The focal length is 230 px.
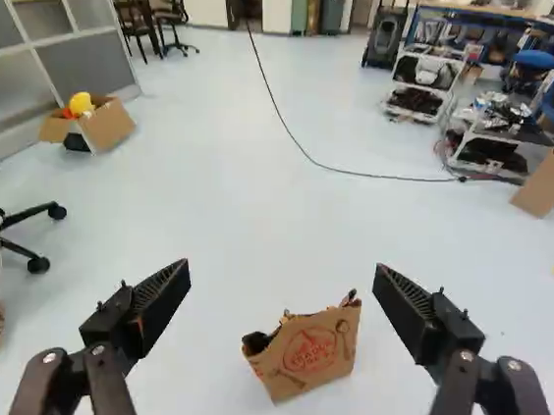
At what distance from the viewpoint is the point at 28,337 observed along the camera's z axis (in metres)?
0.904

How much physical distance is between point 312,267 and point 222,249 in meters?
0.480

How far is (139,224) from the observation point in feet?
4.467

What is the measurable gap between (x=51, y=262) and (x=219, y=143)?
137.3 cm

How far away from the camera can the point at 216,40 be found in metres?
5.626

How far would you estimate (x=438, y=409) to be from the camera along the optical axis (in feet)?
0.261

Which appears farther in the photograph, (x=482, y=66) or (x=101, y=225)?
(x=482, y=66)

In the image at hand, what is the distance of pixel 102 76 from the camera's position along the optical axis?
232.9 centimetres

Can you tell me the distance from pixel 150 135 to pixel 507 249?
8.905 feet

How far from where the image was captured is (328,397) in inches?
30.34

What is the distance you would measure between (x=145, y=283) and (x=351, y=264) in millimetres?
1154

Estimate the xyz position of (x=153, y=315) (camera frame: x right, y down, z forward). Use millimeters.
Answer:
(-70, 61, 132)

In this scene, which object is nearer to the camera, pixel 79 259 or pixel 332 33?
pixel 79 259

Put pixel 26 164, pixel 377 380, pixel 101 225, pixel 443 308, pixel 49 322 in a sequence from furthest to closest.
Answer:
pixel 26 164
pixel 101 225
pixel 49 322
pixel 377 380
pixel 443 308

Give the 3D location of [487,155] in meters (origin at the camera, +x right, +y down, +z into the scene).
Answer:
(1.554, -0.385, 1.703)

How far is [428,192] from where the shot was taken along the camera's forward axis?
1622 millimetres

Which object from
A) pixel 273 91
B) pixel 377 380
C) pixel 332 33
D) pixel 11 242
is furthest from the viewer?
pixel 332 33

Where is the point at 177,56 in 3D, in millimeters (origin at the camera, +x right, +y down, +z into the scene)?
(-1833, -2774, 4412)

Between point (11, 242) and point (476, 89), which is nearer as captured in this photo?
point (11, 242)

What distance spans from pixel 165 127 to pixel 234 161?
91.8cm

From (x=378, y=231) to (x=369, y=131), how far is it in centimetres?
132.4

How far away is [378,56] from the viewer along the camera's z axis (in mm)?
3840

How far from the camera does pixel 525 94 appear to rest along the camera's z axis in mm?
2701
